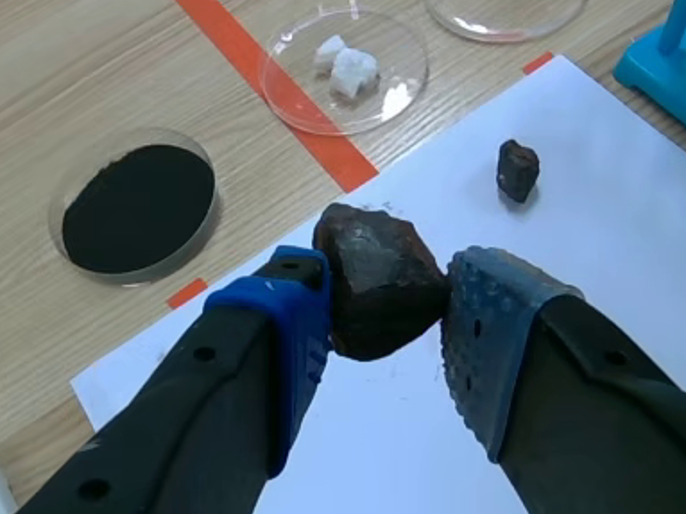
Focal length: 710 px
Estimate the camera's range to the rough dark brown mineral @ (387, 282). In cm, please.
13.7 centimeters.
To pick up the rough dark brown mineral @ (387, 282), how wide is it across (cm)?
2.1 centimeters.
